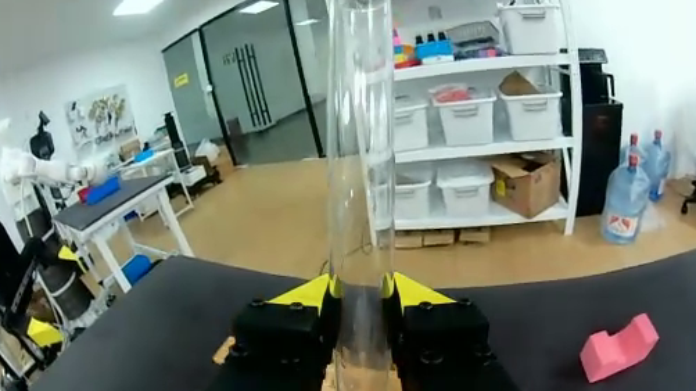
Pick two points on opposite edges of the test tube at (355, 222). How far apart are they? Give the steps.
Real span ≈ 2.1 cm
Edges: (328, 223), (392, 221)
Apparent span = √((392 − 328)² + (223 − 221)²) = 64 px
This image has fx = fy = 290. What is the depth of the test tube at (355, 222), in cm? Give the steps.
Distance from the camera = focal length × real span ÷ apparent span = 290 × 2.1 ÷ 64 = 9.5 cm
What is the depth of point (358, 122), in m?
0.095
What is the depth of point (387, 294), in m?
0.097
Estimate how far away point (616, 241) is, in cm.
115.2
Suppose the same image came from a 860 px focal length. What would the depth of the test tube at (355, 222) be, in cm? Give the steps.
Distance from the camera = focal length × real span ÷ apparent span = 860 × 2.1 ÷ 64 = 28.2 cm
